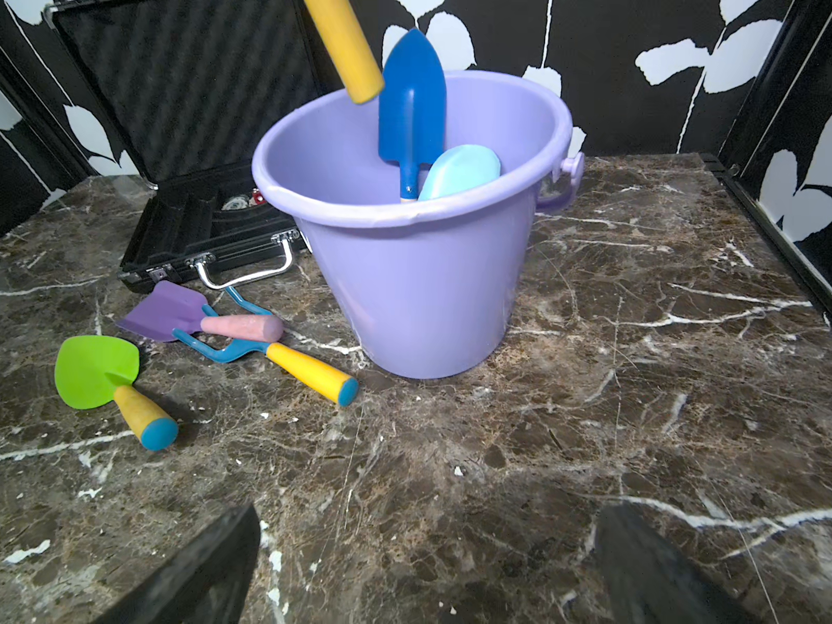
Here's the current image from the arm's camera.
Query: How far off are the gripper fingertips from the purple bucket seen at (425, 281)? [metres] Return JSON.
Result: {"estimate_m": 0.140}
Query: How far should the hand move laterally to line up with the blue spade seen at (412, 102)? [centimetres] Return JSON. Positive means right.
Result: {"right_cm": -1.2}
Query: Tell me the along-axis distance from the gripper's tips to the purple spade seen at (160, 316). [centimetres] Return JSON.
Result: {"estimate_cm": 29.3}
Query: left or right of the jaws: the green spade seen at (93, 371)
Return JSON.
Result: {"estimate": "left"}
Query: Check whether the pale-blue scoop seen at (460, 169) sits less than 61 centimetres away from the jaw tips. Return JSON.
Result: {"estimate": true}
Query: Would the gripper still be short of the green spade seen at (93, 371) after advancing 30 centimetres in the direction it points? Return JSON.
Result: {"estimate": false}
